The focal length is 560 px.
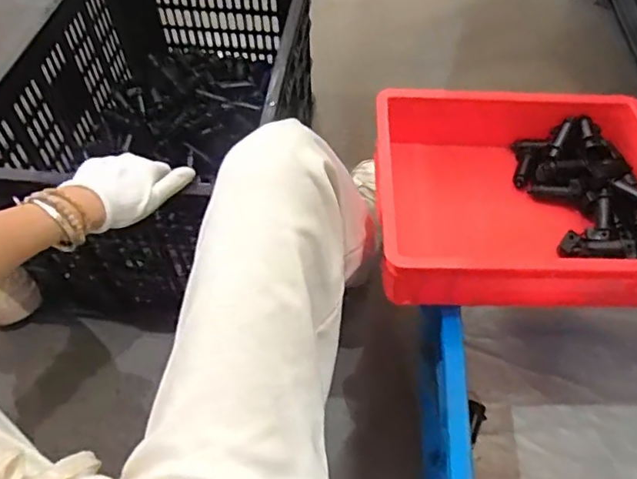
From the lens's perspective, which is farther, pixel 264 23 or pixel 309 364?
pixel 264 23

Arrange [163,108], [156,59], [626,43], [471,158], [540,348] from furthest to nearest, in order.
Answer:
[626,43] > [156,59] > [163,108] > [540,348] > [471,158]

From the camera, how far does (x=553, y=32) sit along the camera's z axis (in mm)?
1300

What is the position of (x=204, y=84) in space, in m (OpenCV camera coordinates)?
(-0.196, -0.269, 0.965)

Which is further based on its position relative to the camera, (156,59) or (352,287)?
(156,59)

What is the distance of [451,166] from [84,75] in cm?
60.1

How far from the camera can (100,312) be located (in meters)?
0.867

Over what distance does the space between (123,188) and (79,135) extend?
1.318ft

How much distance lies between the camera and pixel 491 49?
1.310 meters

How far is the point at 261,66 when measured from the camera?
106.5cm

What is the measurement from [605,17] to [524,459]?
1078 millimetres

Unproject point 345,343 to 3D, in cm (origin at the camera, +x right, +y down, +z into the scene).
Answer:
(4.1, 15.0, 84.4)

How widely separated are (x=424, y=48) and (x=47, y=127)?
33.72 inches

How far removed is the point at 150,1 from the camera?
99.0cm

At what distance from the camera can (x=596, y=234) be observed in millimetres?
617

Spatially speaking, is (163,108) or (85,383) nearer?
(85,383)

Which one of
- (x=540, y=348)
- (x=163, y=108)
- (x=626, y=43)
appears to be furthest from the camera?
(x=626, y=43)

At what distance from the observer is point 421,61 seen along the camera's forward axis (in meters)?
1.287

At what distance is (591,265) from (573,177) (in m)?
0.161

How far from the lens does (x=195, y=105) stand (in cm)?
96.6

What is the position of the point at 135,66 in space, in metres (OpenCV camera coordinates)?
(-0.351, -0.335, 1.082)

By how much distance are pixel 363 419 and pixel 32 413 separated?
436 mm

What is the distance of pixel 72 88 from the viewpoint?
34.55 inches
